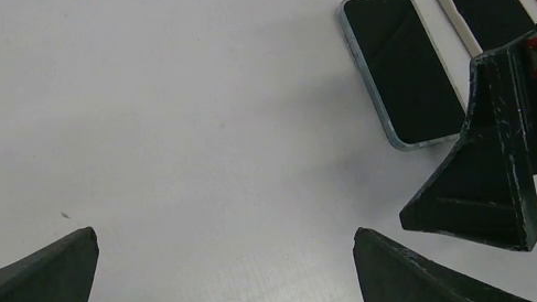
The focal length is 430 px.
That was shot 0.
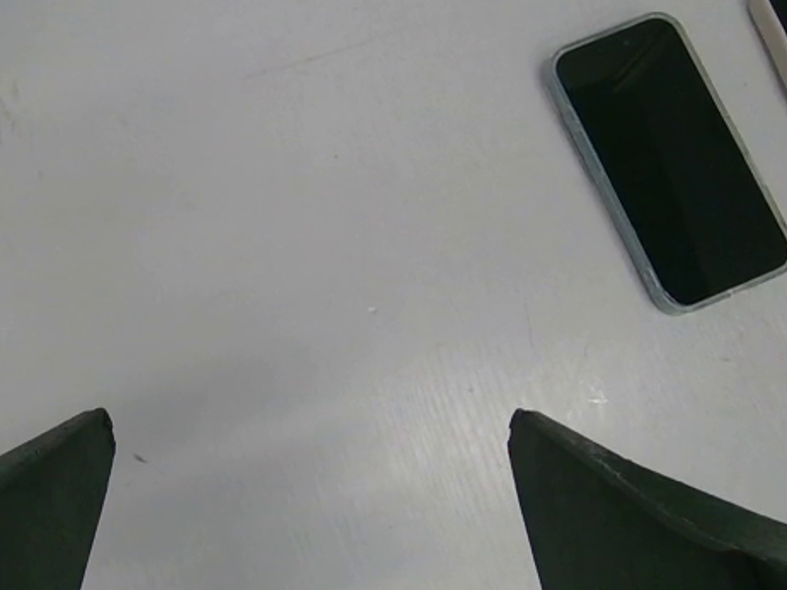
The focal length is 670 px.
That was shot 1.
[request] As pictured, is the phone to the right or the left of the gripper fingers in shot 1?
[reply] Right.
